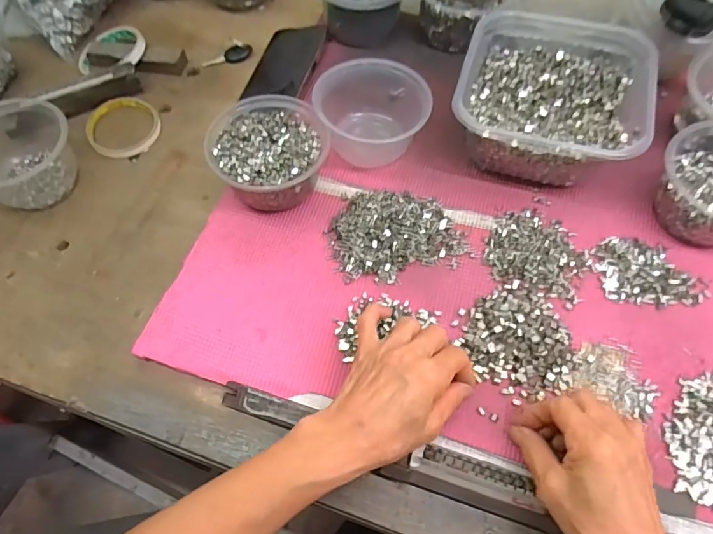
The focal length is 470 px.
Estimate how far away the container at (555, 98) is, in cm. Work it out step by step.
Edges: (451, 98), (656, 98)
Real span ≈ 20.8 cm
Span in the image = 656 - 451 = 205 px
Distance = focal length * real span / span in the image = 470 * 20.8 / 205 = 47.7 cm
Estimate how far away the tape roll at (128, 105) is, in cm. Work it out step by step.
Edges: (85, 126), (161, 126)
Real span ≈ 8.8 cm
Span in the image = 161 - 85 = 76 px
Distance = focal length * real span / span in the image = 470 * 8.8 / 76 = 54.4 cm
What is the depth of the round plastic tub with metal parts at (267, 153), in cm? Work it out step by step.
Edges: (204, 149), (330, 149)
Real span ≈ 12.7 cm
Span in the image = 330 - 204 = 126 px
Distance = focal length * real span / span in the image = 470 * 12.7 / 126 = 47.4 cm
